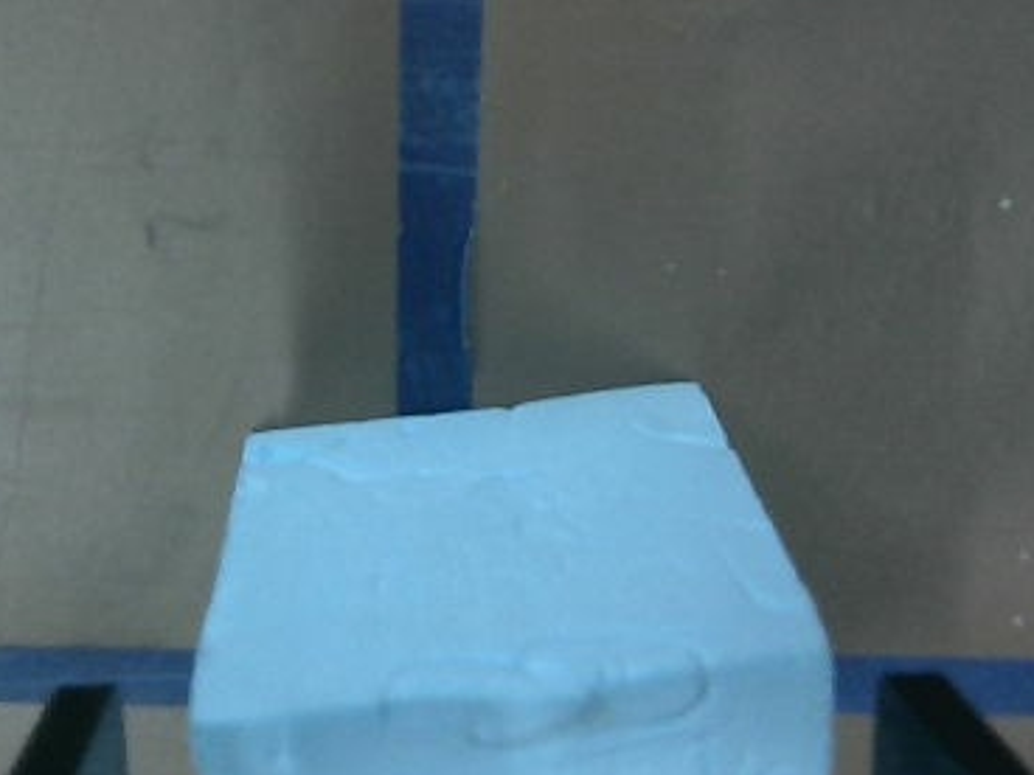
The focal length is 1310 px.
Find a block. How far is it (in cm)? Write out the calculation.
Position in the image: (518, 666)
Edge pixels: (200, 651), (827, 651)
Size in pixels = 827 - 200 = 627 px
Physical size ≈ 6.0 cm
Depth = focal length · physical size / size in pixels = 1310 · 6.0 / 627 = 12.5 cm
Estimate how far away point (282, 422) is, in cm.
17.5
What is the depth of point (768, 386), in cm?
17.2
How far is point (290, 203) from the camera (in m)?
0.164
